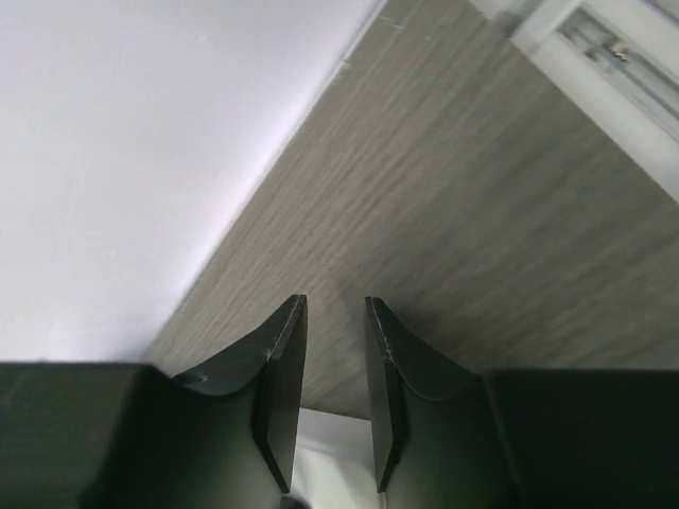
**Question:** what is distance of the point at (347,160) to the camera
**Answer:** Looks like 6.3 inches.

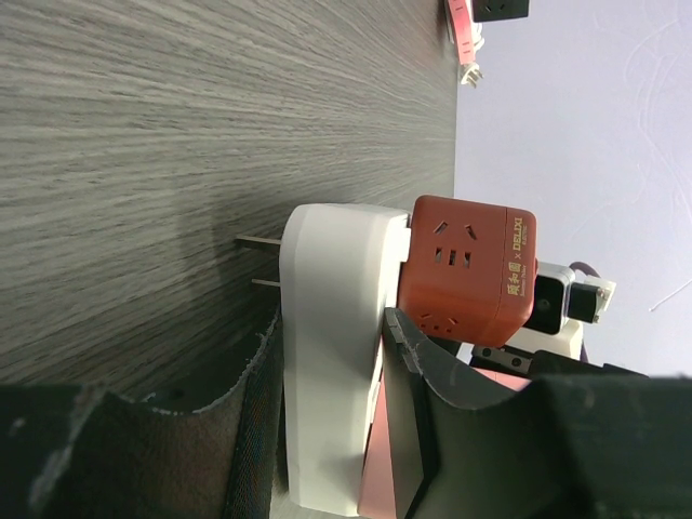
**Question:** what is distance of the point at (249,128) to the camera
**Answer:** Looks like 5.6 inches.

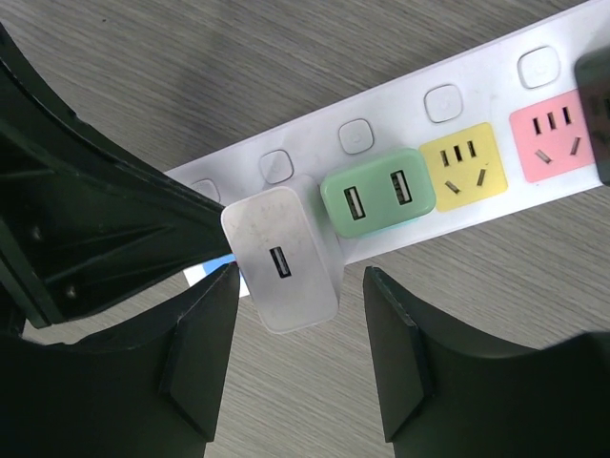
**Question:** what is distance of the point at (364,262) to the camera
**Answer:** Looks like 8.7 inches.

